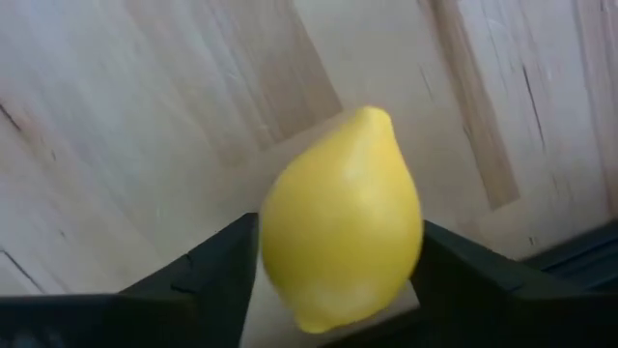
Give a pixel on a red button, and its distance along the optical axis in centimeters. not in frame
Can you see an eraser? no
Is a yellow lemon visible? yes
